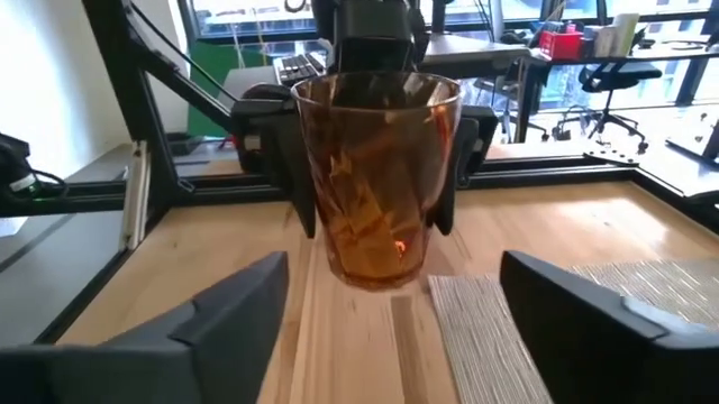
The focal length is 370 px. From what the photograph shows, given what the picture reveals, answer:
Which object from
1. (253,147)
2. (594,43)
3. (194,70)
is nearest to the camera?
(253,147)

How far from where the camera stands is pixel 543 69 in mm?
2393

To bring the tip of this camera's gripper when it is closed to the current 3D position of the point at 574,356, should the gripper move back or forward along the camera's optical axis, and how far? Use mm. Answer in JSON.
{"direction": "back", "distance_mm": 34}

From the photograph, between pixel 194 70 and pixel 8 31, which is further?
pixel 8 31

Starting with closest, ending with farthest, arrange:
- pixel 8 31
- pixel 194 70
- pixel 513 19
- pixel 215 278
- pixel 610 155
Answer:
pixel 215 278 → pixel 194 70 → pixel 610 155 → pixel 8 31 → pixel 513 19

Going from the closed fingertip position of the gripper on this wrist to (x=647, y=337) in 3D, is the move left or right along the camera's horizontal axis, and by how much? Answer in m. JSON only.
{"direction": "right", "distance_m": 0.036}

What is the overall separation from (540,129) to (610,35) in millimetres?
1135

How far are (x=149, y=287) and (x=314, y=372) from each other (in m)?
0.222

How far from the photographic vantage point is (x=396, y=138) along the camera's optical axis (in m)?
0.147

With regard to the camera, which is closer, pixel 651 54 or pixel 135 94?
pixel 135 94

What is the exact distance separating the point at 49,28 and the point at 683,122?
201.83 inches

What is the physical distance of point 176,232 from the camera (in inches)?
19.41

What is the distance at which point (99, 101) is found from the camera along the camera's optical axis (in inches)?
119.64

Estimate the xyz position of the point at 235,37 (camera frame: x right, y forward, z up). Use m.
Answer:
(-1.069, 3.020, 1.385)

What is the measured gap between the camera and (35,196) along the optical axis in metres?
0.551

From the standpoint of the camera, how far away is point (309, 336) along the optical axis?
331 millimetres

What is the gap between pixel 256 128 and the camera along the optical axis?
220mm

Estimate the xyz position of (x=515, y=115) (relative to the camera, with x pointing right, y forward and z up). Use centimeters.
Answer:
(110.3, 264.5, 64.6)

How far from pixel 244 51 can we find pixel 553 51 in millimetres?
2354

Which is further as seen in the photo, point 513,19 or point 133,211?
point 513,19

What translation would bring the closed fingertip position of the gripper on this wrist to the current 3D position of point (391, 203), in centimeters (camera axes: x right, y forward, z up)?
(0.2, 5.6, 1.8)

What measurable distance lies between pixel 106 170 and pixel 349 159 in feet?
11.474

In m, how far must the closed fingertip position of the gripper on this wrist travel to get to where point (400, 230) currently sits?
0.066

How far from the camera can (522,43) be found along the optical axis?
2578 millimetres

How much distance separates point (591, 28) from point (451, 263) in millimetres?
2189

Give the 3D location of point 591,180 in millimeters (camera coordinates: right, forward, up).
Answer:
(359, 571, 37)

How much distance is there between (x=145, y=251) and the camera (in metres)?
0.456
